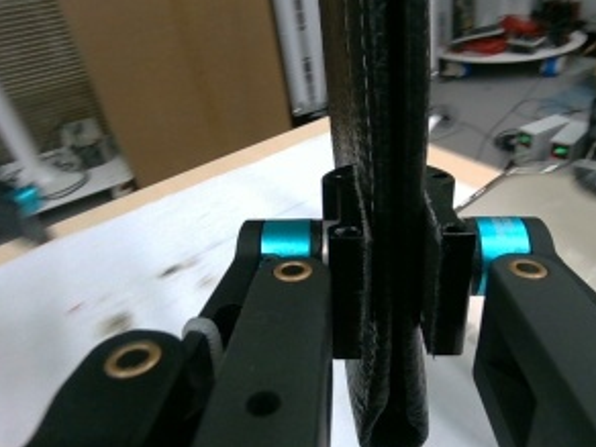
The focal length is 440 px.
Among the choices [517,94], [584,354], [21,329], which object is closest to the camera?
[584,354]

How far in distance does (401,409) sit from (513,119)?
2.255 m

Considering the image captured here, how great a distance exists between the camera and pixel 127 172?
6.281 ft

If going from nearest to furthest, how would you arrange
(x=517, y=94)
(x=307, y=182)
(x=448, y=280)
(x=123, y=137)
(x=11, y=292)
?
(x=448, y=280) < (x=11, y=292) < (x=307, y=182) < (x=123, y=137) < (x=517, y=94)

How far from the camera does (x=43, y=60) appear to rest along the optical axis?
1925 mm

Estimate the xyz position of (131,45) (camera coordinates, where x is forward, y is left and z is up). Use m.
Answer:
(1.643, 0.581, 0.628)

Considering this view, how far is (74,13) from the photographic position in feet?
5.083

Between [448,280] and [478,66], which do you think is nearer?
[448,280]

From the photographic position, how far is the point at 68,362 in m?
0.338

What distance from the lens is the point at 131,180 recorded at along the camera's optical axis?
1907 millimetres

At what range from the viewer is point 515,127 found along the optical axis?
77.51 inches

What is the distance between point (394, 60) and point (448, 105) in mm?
2449

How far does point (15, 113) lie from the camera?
6.462 ft

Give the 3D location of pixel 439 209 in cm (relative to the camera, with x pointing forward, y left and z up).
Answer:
(8.7, -2.9, 0.3)

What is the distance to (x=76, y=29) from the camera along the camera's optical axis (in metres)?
1.577

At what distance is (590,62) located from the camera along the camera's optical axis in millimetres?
2468

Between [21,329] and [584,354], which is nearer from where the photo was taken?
[584,354]

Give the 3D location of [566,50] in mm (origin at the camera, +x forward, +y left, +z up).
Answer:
(2392, -1545, 1002)

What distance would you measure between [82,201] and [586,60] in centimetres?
282.3

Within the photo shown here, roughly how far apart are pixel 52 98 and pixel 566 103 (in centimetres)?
236.5

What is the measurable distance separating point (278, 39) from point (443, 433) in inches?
75.99

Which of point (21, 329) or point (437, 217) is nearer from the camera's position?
point (437, 217)

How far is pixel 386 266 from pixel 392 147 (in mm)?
24
